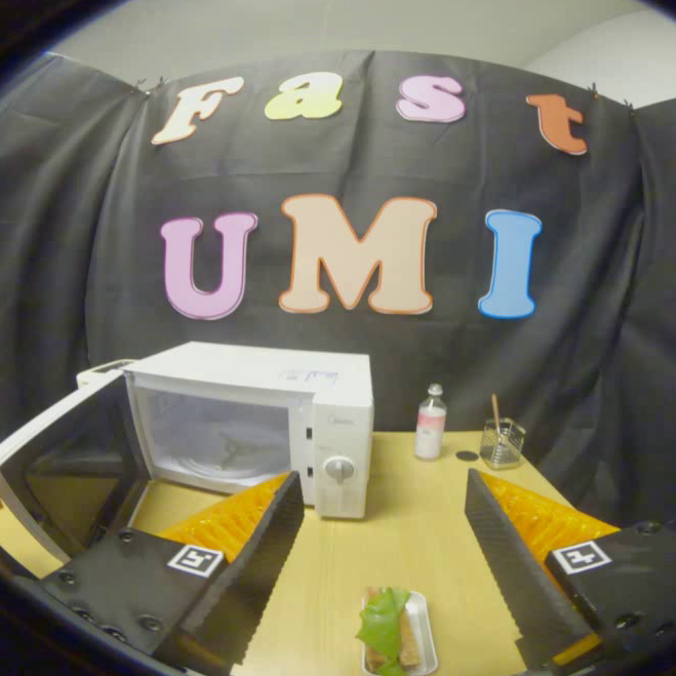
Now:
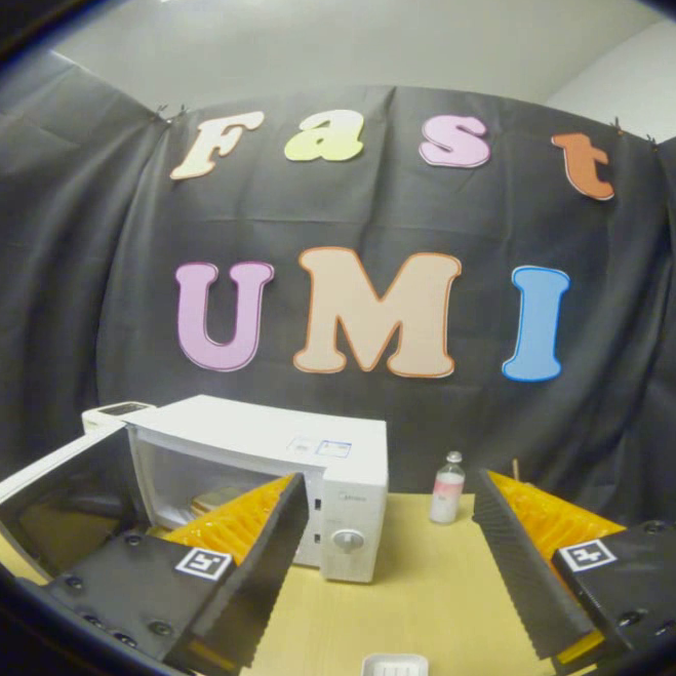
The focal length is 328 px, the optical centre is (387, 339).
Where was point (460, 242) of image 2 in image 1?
[435, 188]
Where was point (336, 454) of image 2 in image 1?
[324, 383]
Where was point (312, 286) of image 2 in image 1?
[295, 231]
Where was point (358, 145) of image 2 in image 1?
[337, 103]
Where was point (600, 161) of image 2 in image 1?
[574, 120]
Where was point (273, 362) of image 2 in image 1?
[259, 305]
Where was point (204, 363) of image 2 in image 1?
[192, 313]
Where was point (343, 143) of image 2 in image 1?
[322, 102]
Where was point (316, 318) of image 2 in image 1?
[299, 261]
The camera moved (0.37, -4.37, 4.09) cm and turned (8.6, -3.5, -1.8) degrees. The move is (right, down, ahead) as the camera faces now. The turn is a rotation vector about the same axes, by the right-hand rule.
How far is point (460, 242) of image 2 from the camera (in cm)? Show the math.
In image 1: (435, 188)
Lens distortion: too large to triangulate
Depth by eye: about 73.6 cm
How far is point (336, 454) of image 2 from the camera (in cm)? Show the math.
In image 1: (324, 383)
Lens distortion: too large to triangulate
Depth by eye: about 44.2 cm
